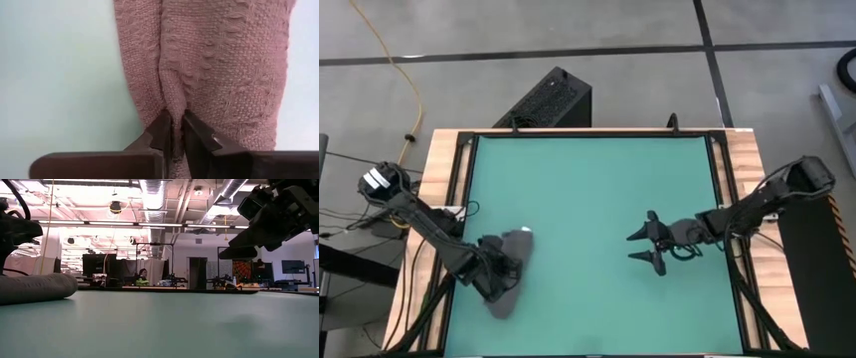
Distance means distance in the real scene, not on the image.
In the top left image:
Input: Any idea how far pixel (175, 165) is from pixel (193, 102)? Reply in plain English.
Output: Looks like 0.044 metres.
Input: Any idea how far pixel (165, 78) is from the towel located at (218, 65)? Reply in plain English.
Output: Looks like 0.035 metres.
Input: Any idea how far pixel (84, 114) is from pixel (223, 26)? Reply in plain English.
Output: Looks like 0.111 metres.
Input: Any idea how far pixel (22, 75) is from pixel (221, 71)? Reply in plain English.
Output: Looks like 0.127 metres.
Input: At what distance from the camera does pixel (175, 165) appear? Reply in plain English.
Output: Depth: 0.107 metres.
